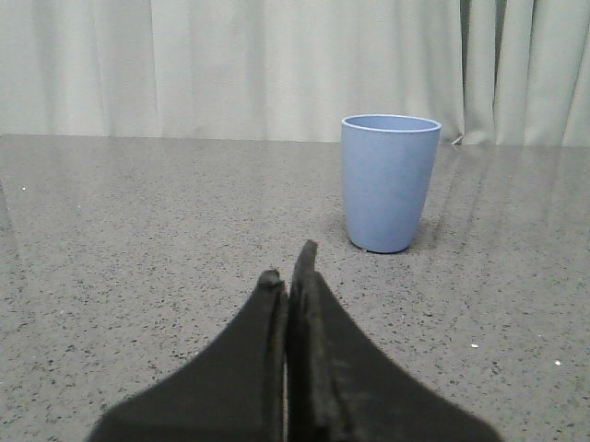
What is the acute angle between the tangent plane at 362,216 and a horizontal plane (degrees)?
approx. 81°

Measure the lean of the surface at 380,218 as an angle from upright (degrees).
approx. 10°

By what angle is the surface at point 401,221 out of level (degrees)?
approx. 81°

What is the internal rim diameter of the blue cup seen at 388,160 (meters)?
approx. 0.076 meters

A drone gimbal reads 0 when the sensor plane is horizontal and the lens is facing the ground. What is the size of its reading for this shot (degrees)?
approx. 68°

